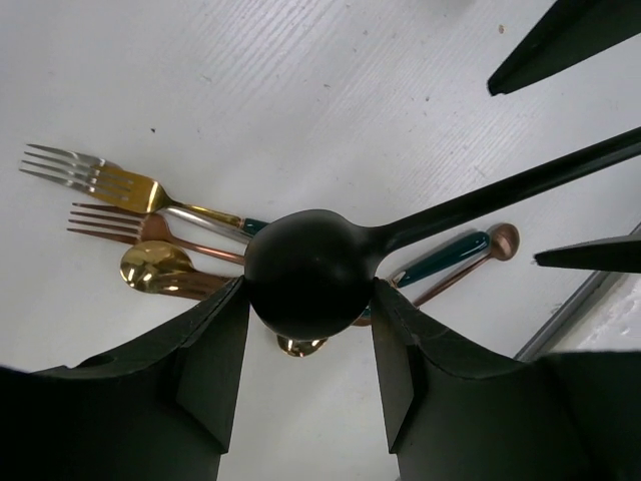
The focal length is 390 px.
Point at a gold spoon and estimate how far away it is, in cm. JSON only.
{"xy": [154, 268], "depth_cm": 26.8}
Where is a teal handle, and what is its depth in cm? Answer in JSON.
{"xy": [475, 243], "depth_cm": 30.4}
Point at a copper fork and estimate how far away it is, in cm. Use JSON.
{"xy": [127, 227], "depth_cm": 27.0}
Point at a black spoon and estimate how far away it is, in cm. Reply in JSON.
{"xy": [312, 263], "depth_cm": 12.9}
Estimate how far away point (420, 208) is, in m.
0.30
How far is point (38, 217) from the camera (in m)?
0.26
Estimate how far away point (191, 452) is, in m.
0.09
